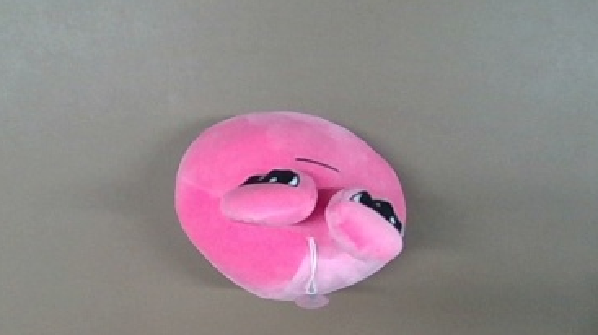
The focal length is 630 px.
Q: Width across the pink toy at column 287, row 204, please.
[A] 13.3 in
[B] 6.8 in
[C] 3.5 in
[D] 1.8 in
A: B
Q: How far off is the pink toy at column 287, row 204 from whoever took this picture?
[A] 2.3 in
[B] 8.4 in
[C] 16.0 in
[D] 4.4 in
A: C
